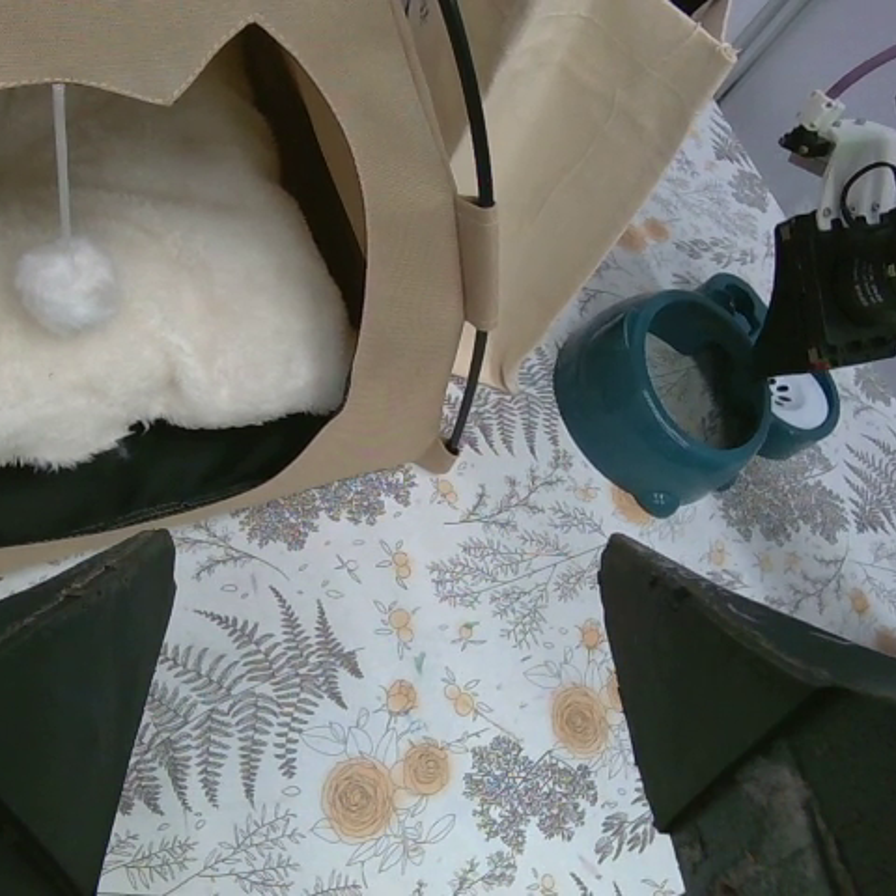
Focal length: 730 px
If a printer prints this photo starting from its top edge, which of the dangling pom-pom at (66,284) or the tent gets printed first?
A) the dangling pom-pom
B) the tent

B) the tent

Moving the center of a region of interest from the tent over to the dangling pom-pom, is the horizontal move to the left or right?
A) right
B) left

B) left

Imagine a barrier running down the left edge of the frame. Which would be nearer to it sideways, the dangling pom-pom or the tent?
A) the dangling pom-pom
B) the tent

A) the dangling pom-pom

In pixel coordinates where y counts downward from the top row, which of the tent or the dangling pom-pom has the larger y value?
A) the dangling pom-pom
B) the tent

A) the dangling pom-pom

